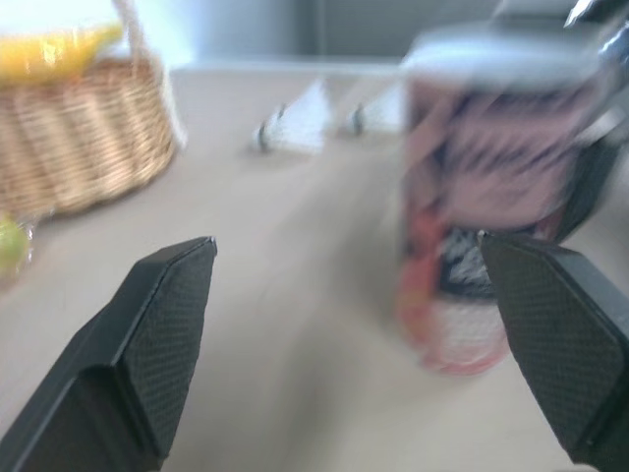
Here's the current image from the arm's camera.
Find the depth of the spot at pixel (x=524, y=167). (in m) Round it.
0.13 metres.
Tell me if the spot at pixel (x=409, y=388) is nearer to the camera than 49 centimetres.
Yes.
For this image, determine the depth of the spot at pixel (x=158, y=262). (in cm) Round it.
7 centimetres.
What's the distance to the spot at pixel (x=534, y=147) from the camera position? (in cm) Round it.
12 centimetres.
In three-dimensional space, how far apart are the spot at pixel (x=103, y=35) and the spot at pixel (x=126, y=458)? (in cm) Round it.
39 centimetres.
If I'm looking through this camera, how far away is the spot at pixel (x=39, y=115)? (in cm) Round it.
31 centimetres.
